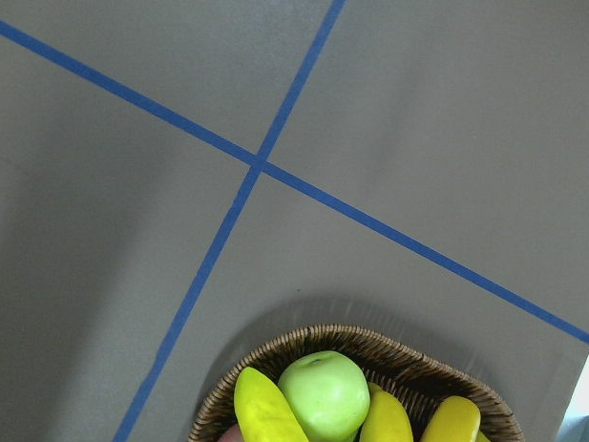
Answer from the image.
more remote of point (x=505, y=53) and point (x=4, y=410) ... point (x=505, y=53)
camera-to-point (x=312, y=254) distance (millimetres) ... 391
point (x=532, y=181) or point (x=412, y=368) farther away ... point (x=532, y=181)
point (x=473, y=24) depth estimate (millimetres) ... 423
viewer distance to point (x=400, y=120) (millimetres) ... 408
